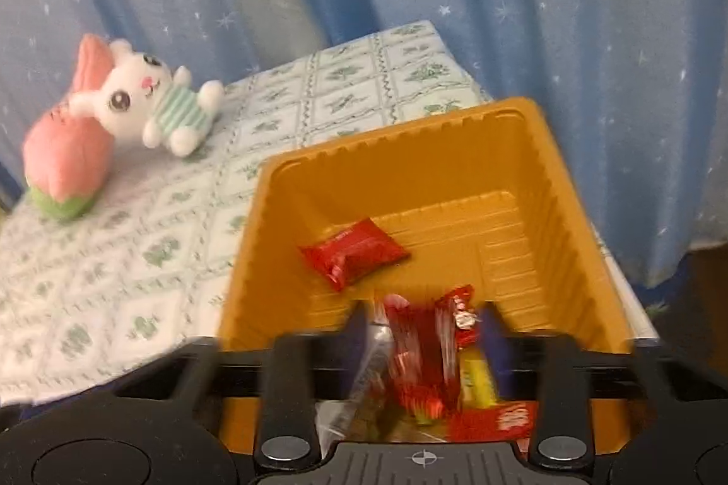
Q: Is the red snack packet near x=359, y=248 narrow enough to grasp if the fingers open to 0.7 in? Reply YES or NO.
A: NO
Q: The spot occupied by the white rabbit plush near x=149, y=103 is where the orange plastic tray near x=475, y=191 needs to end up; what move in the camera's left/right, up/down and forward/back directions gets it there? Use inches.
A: left 14.7 in, then up 4.4 in, then forward 5.2 in
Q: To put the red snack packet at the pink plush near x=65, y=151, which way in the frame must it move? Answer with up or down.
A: up
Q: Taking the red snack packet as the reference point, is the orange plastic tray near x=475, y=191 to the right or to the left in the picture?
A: right
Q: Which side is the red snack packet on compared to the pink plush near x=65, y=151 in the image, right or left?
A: right
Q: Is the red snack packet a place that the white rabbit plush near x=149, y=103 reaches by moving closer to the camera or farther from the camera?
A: closer
